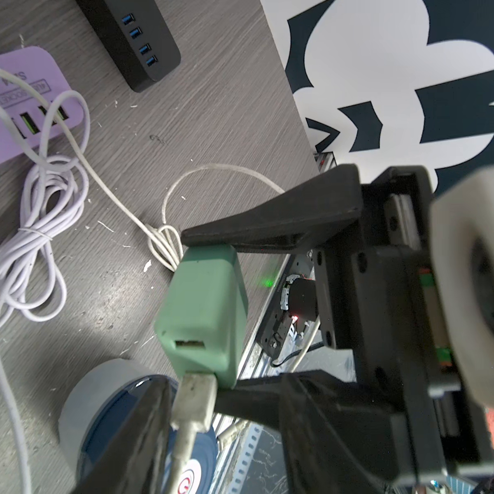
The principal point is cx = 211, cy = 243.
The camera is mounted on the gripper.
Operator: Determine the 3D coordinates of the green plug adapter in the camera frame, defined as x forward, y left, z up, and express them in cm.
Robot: (8.6, 0.6, -2.4)
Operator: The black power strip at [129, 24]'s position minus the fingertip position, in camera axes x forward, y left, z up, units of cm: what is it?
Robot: (12.8, 7.4, 21.2)
